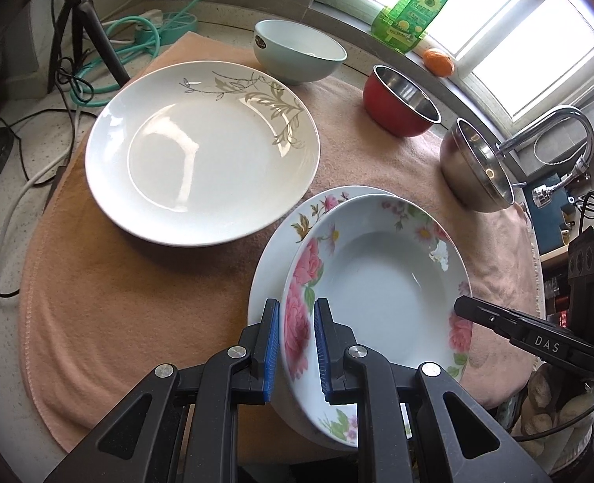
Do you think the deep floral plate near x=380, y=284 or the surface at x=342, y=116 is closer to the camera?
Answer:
The deep floral plate near x=380, y=284
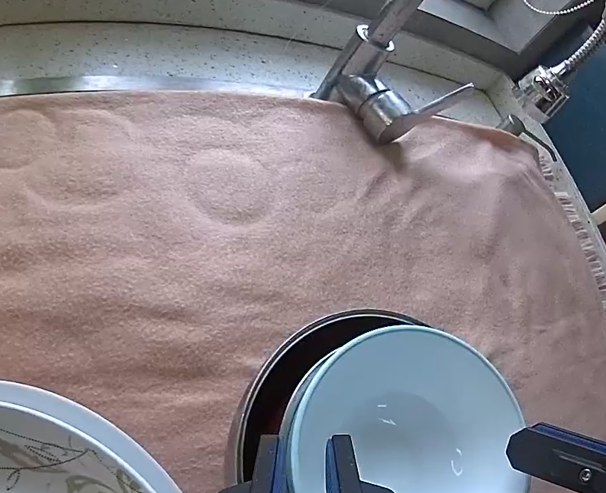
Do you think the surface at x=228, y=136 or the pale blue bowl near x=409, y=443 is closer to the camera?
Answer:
The pale blue bowl near x=409, y=443
